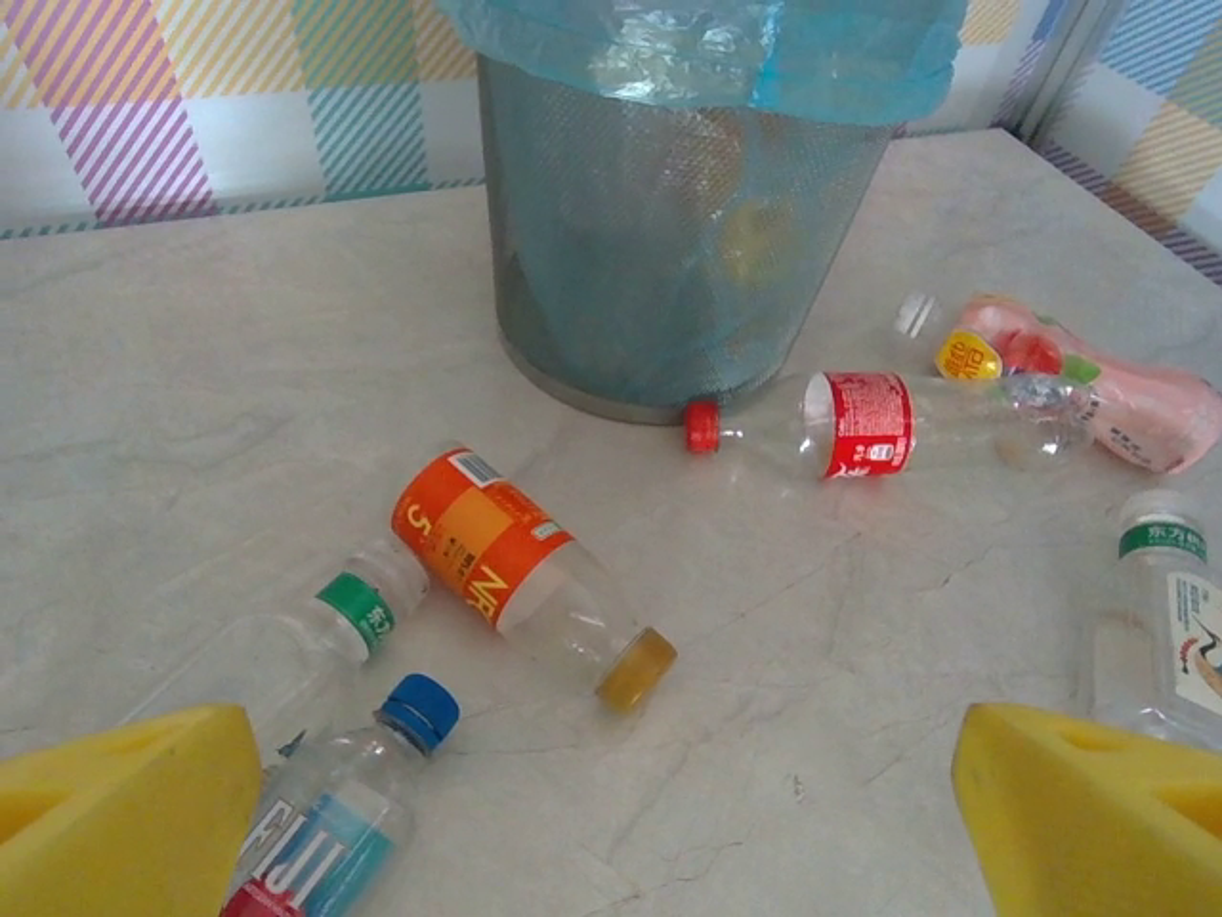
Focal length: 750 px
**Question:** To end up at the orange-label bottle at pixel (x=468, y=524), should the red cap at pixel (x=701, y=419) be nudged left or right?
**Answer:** left

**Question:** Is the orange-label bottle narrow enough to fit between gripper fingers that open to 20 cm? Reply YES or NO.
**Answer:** YES

